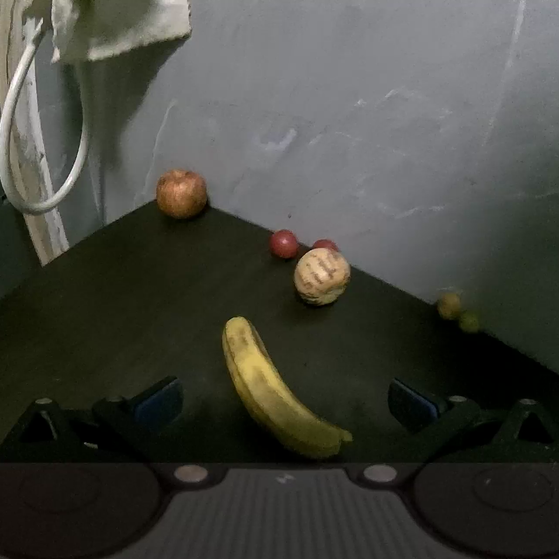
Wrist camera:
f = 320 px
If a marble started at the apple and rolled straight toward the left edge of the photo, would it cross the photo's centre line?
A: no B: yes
A
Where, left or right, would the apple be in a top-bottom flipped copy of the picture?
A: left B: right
A
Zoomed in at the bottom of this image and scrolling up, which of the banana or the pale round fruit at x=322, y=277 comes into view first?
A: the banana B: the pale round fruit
A
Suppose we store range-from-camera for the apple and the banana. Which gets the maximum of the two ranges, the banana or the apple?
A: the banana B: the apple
B
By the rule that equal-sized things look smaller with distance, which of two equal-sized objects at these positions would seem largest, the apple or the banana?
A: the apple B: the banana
B
